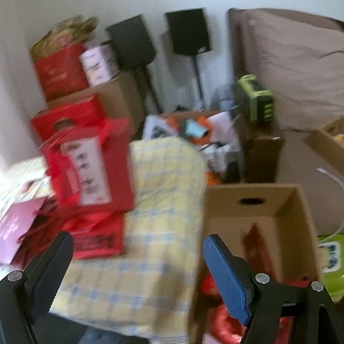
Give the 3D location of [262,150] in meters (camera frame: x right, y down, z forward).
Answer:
(0.221, -0.054, 0.472)

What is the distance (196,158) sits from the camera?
1.462 feet

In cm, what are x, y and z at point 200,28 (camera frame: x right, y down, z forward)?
(15.4, -64.1, 78.0)

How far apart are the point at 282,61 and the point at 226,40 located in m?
0.407

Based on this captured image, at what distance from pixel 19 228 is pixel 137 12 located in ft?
3.685

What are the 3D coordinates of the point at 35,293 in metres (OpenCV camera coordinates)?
(-0.048, 0.045, 0.054)

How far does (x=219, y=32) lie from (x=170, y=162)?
3.021ft

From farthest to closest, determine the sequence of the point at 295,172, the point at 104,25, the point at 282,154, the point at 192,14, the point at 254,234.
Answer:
the point at 104,25, the point at 192,14, the point at 282,154, the point at 295,172, the point at 254,234

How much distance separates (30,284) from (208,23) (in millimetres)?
1204

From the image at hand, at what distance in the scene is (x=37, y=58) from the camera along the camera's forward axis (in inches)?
27.32

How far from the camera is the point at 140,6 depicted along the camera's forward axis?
0.840 meters

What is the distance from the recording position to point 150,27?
3.037ft

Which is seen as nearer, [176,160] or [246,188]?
[176,160]

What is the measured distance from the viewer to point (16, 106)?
62.3 centimetres

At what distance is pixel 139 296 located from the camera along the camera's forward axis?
21.8cm

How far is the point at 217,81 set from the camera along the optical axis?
110.2 centimetres

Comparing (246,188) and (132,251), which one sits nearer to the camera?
(132,251)

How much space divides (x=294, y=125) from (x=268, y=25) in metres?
0.428

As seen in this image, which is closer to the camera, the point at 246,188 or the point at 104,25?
the point at 246,188

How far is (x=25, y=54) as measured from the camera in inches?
25.04

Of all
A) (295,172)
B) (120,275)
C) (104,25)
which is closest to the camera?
(120,275)

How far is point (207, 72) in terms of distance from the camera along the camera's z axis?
1.079 metres

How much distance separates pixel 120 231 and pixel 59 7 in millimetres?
1254
